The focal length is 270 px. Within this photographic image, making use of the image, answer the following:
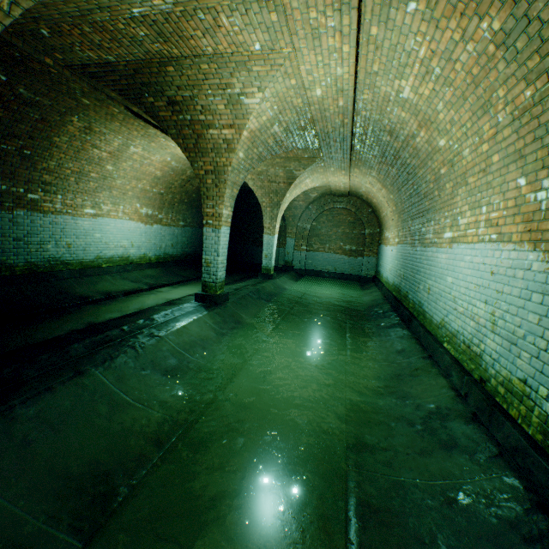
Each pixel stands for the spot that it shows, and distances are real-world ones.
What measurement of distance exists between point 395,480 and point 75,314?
7086 mm

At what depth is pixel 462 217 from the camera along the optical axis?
416cm

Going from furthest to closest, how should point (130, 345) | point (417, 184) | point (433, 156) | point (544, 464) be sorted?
point (417, 184), point (433, 156), point (130, 345), point (544, 464)

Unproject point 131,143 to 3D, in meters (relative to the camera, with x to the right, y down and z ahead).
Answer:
(-4.33, -3.97, 8.33)

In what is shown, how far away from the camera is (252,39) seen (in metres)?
3.76

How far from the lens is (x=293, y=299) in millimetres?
9602

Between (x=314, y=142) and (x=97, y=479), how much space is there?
25.3ft

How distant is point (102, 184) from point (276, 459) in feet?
30.8

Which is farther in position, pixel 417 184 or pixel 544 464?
pixel 417 184

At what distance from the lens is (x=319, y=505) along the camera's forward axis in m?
2.30

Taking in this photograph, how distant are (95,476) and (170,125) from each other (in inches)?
231

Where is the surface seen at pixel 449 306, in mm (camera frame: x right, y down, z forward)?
(2797, 515, 4398)

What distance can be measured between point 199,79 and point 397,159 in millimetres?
4609

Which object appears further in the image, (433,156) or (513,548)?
(433,156)

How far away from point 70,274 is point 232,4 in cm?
809

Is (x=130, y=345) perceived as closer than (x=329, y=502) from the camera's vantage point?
No

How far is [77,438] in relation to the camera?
2504 millimetres

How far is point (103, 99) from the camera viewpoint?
5.74 metres

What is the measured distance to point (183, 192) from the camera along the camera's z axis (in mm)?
12539

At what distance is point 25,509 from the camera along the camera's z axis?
1900mm

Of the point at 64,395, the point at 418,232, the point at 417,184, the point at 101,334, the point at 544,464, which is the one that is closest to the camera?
the point at 544,464

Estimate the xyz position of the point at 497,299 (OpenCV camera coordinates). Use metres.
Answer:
(2.50, 0.28, 3.08)

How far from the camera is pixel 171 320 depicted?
519cm
